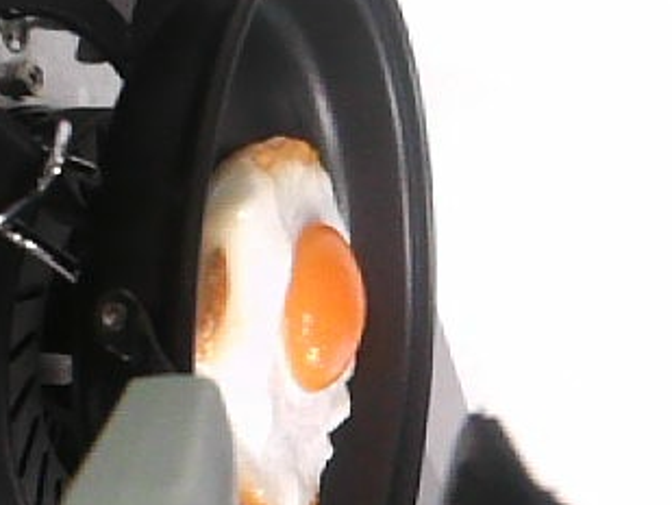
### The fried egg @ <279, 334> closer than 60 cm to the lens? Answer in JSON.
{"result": true}

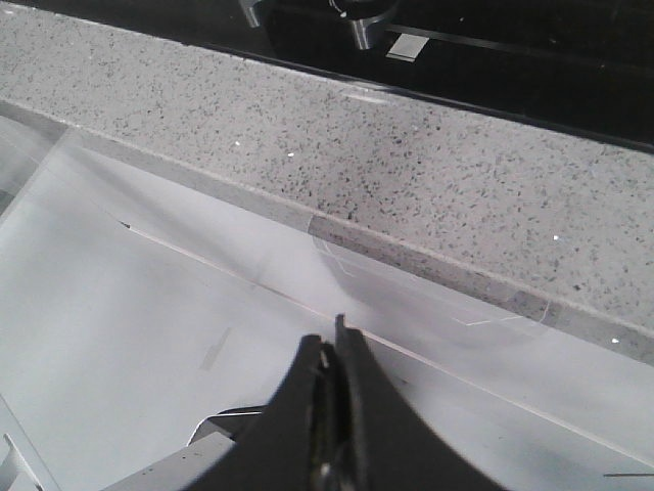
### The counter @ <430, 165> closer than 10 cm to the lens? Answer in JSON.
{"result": false}

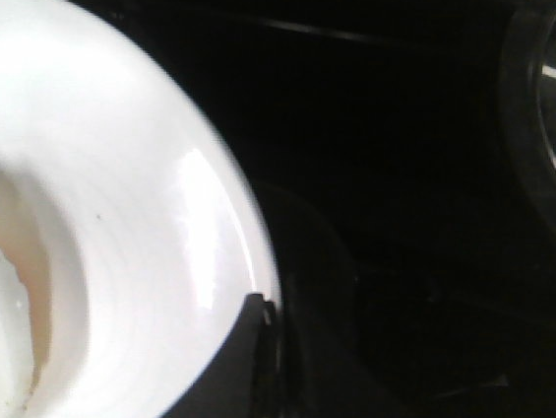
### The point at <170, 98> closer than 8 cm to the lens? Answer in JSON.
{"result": false}

